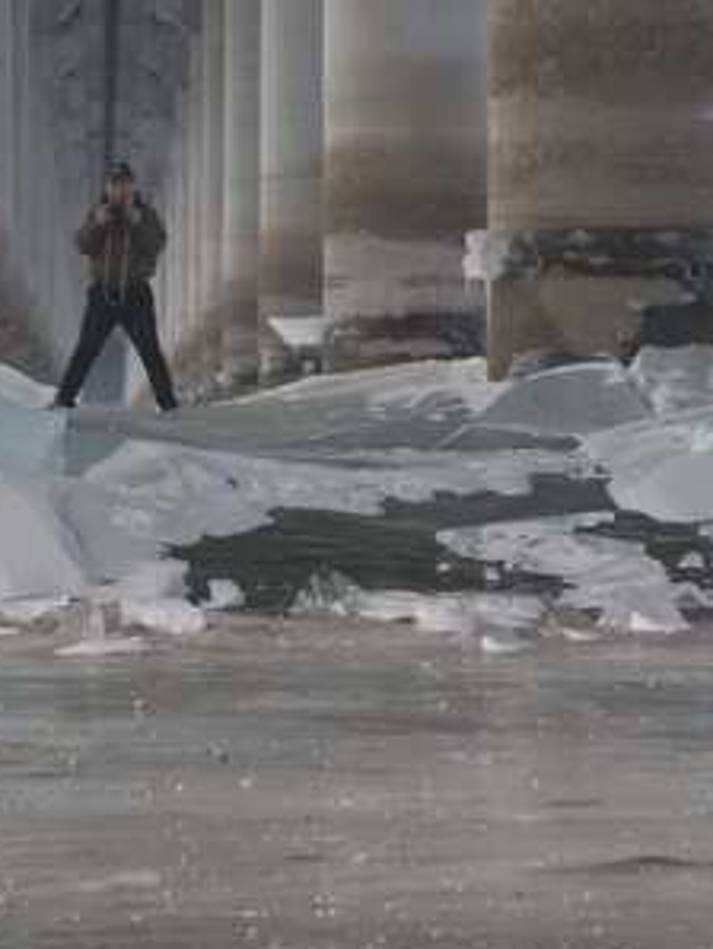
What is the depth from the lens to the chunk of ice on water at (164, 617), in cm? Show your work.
Edge pixels: (120, 616), (207, 616)
Real size parallel to the image plane ~ 26.4 cm
Size in the image = 207 - 120 = 87 px
Focal length ~ 4690 px
Depth = focal length * real size / size in the image = 4690 * 26.4 / 87 = 1423.2 cm
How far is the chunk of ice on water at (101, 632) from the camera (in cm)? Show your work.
Edge pixels: (56, 648), (148, 647)
Real size parallel to the image plane ~ 26.4 cm
Size in the image = sqrt((148 - 56)**2 + (648 - 647)**2) = 92 px
Depth = focal length * real size / size in the image = 4690 * 26.4 / 92 = 1345.8 cm
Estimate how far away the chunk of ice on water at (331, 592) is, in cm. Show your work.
Edge pixels: (297, 591), (363, 594)
Real size parallel to the image plane ~ 21.4 cm
Size in the image = sqrt((363 - 297)**2 + (594 - 591)**2) = 66 px
Depth = focal length * real size / size in the image = 4690 * 21.4 / 66 = 1520.7 cm
